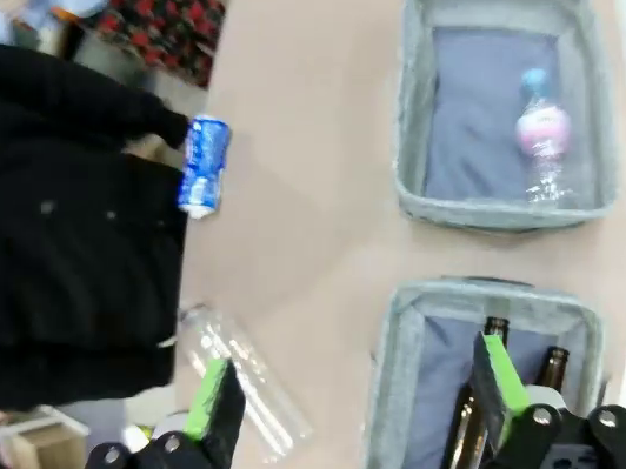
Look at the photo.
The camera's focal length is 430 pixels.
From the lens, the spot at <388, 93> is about 52 cm away.
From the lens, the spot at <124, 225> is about 58 cm away.
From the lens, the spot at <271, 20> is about 60 cm away.
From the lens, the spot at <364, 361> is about 49 cm away.
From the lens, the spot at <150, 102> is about 72 cm away.
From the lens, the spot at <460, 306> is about 45 cm away.
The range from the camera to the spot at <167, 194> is 69 cm.
